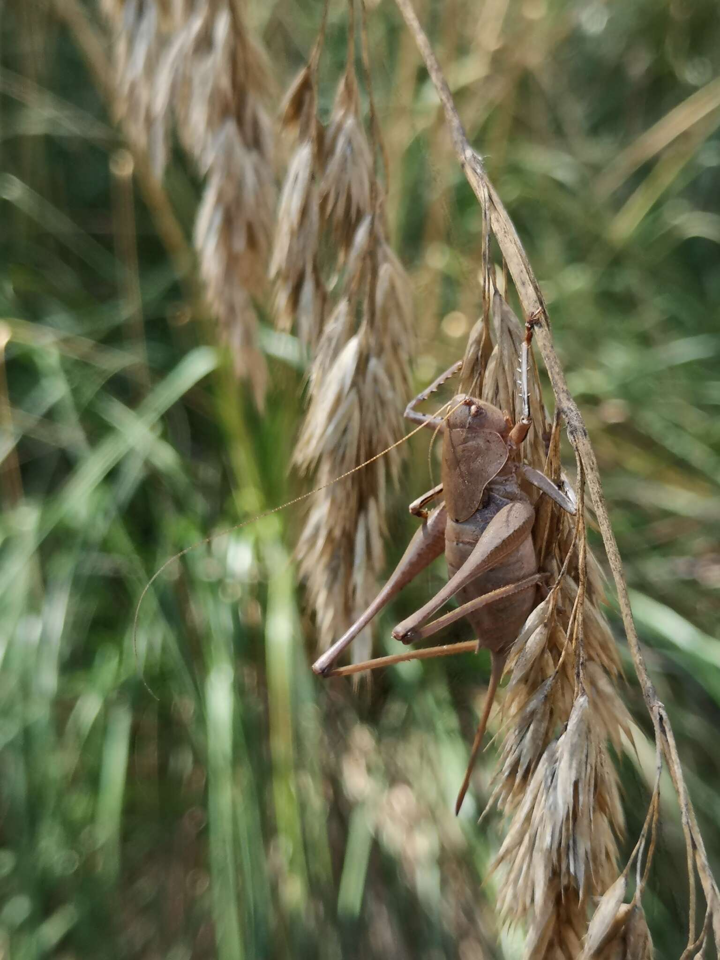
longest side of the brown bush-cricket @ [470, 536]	1.3 inches
